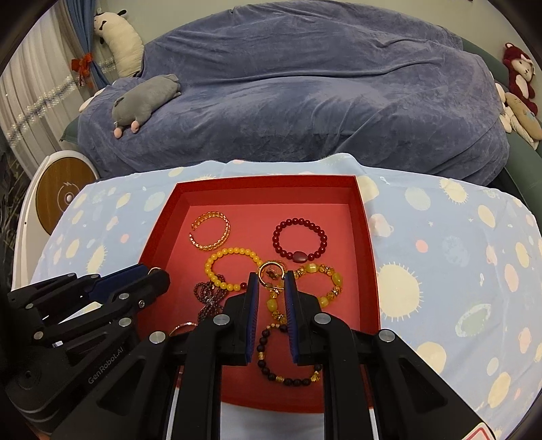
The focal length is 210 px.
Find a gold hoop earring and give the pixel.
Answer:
(271, 272)

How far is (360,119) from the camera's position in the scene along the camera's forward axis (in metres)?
0.602

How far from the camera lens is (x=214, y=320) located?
0.078 meters

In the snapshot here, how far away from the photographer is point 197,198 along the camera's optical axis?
11.59 inches

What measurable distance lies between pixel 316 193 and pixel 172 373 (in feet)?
0.809

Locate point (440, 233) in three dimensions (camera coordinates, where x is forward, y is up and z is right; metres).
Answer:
(0.222, -0.008, 0.232)

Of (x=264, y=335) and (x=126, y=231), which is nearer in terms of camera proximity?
(x=264, y=335)

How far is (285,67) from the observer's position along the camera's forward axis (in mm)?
813

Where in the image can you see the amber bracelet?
(322, 283)

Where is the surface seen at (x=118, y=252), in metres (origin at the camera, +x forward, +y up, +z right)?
(0.277, -0.041, -0.252)

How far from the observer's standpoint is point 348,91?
0.646 meters

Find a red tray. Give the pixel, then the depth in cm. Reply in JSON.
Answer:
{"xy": [365, 236], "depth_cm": 19.3}

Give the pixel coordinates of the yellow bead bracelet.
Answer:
[234, 268]

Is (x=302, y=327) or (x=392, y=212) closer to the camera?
(x=302, y=327)

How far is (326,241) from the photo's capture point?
0.774ft

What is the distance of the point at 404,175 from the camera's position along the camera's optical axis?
0.965 feet

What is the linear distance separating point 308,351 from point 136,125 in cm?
106.6

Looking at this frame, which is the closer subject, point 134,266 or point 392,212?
point 134,266

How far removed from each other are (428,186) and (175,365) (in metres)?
0.386

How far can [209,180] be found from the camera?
0.268 meters

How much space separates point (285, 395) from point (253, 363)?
0.146ft
